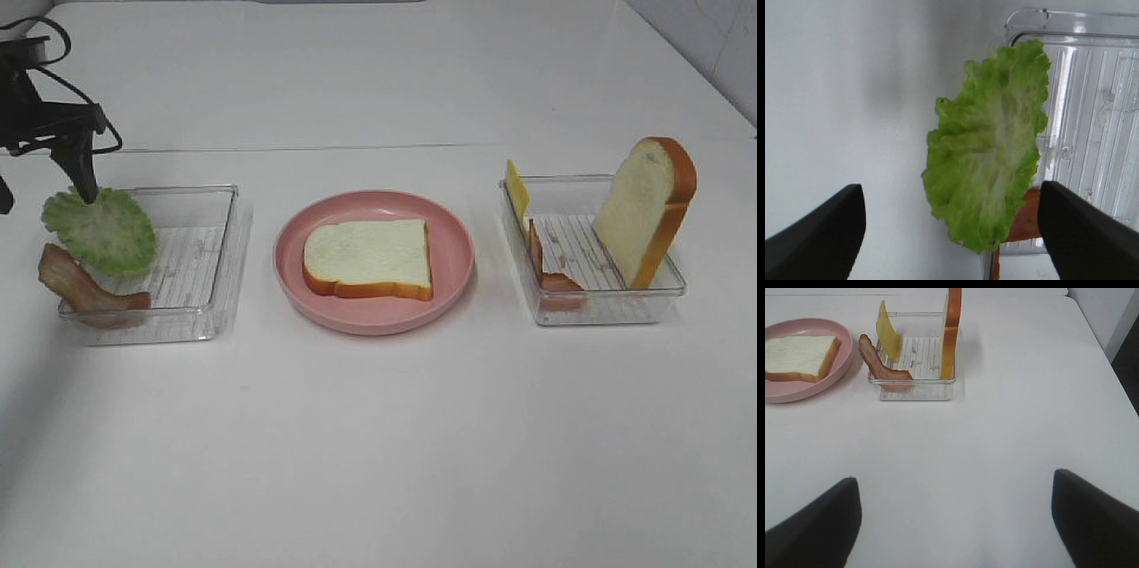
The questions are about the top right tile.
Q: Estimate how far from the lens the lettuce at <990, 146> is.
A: Close to 14.7 cm.
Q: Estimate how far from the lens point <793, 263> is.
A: Close to 6.8 cm.
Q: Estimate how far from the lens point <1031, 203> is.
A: Close to 22.9 cm.
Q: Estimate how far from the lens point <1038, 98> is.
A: Close to 18.0 cm.
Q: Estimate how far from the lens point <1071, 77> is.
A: Close to 20.7 cm.
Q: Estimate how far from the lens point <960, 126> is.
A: Close to 13.5 cm.
